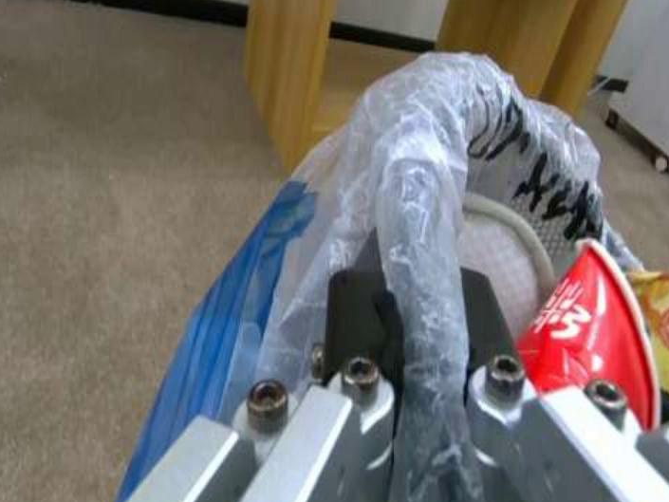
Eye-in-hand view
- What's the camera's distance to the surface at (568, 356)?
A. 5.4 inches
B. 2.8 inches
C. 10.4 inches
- A.
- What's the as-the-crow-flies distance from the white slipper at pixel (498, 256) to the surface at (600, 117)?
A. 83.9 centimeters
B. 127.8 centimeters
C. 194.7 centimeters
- C.
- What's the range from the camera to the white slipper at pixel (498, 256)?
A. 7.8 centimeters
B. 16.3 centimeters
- B.
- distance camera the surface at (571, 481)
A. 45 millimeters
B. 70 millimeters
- B.
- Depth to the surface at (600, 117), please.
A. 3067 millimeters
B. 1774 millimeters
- B.
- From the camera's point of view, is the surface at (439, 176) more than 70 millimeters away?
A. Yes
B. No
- A.
